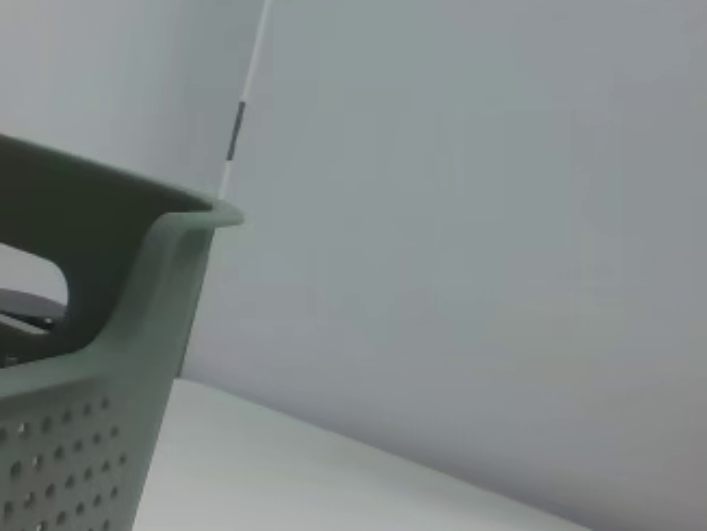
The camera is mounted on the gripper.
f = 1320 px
how far point (376,189) from point (523,92)
A) 10.0 in
B) 4.7 in
B) 4.7 in
What depth would a depth sensor at the camera report for point (523,92)?
A) 35.2 in
B) 295.1 in
C) 145.3 in
D) 71.5 in
A) 35.2 in
Are the camera and point (549,475) separated by more than 24 in?
A) No
B) Yes
B) Yes
What's the straight distance from point (326,295) over to point (688,417)?
A) 10.0 in
B) 18.1 in
A) 10.0 in
For this image, is point (688,417) less than 20 in away from the camera?
A) No
B) Yes
A) No
